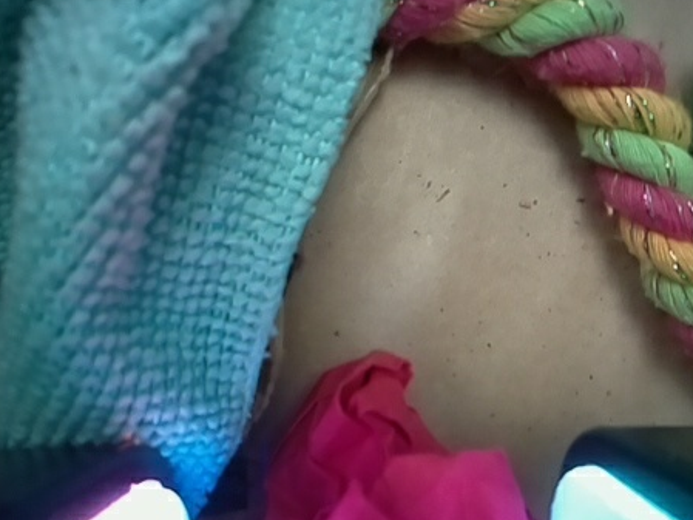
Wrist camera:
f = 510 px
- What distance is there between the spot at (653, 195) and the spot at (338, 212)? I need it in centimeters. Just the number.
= 5.9
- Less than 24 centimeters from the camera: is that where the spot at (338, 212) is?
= yes
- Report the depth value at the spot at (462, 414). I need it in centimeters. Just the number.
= 10.5
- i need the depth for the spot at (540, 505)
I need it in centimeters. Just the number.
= 10.5
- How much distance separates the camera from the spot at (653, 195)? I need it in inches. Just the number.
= 3.6
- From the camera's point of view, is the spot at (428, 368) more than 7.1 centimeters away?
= yes
